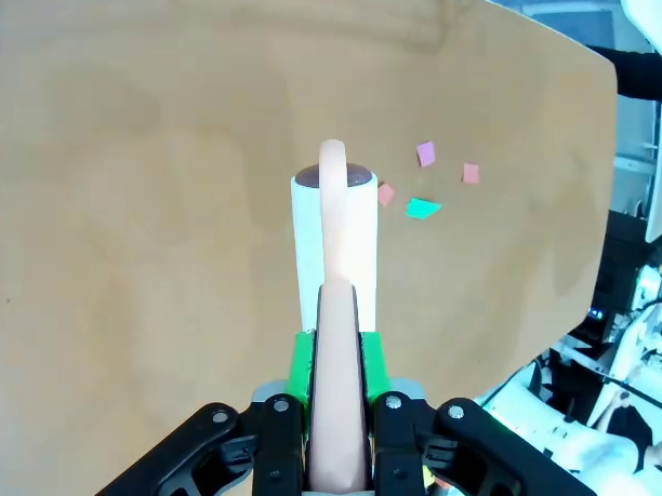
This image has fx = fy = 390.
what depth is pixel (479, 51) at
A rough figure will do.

39 centimetres

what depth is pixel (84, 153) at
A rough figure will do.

23 centimetres

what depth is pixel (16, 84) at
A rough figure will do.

19 centimetres

